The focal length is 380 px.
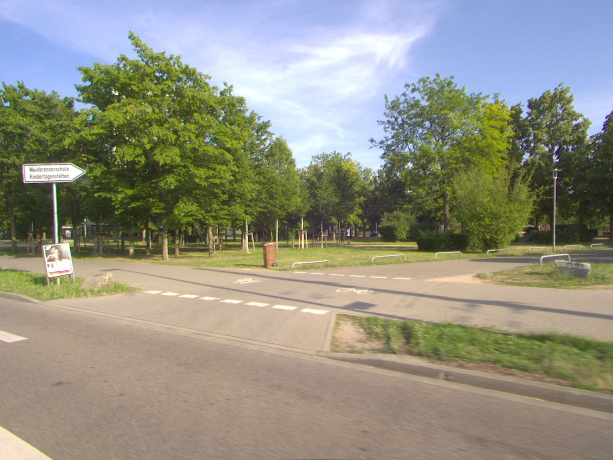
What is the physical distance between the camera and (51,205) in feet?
82.1

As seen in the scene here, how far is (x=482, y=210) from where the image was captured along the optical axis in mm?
20804

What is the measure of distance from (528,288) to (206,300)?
734cm

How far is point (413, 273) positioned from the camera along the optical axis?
1167 centimetres

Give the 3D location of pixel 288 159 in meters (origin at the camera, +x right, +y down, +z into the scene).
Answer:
(-1.24, -4.69, 26.06)

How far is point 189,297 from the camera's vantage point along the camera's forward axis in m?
8.79

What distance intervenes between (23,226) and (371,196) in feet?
142

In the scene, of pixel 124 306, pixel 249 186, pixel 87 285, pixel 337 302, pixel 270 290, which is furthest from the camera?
pixel 249 186

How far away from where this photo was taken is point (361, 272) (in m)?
12.3

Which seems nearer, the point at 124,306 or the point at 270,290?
the point at 124,306

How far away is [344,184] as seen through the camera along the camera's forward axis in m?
32.6

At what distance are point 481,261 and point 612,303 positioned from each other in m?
9.73

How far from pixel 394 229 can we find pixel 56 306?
35493 millimetres

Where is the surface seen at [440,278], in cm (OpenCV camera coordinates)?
(375, 131, 1037)

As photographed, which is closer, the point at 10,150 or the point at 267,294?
the point at 267,294

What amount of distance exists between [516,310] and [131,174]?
1925 cm

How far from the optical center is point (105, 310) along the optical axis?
7.96m

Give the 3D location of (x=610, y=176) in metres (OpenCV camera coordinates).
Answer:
(24.07, -4.09, 29.07)

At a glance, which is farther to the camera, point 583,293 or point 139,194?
point 139,194

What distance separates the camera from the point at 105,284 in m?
10.2

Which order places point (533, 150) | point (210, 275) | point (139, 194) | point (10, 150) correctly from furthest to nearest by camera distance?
1. point (533, 150)
2. point (10, 150)
3. point (139, 194)
4. point (210, 275)

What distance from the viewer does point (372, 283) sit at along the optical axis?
9.90 metres

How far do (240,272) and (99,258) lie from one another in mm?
11446
